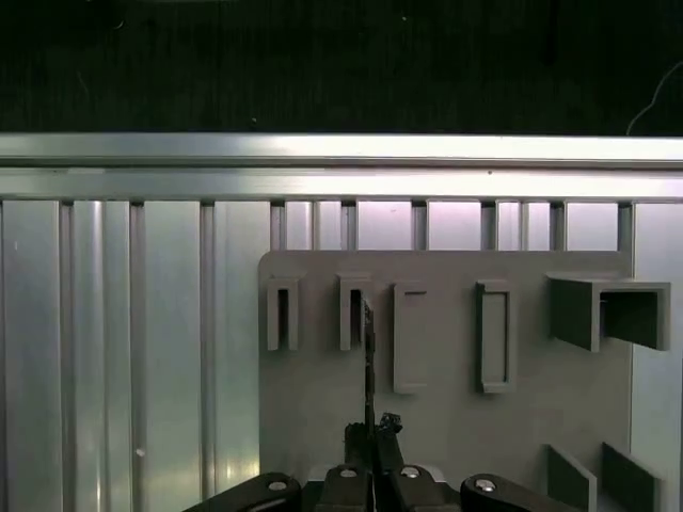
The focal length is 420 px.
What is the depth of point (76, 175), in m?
0.232
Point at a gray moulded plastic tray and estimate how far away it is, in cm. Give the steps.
Location: (504, 352)
Edges: (259, 374), (629, 382)
Span in pixels = √((629 − 259)² + (382 − 374)²) = 370 px
True span ≈ 20.8 cm
Distance from the camera = focal length × true span ÷ span in pixels = 420 × 20.8 ÷ 370 = 23.6 cm
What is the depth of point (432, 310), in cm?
23.2
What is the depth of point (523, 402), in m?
0.234
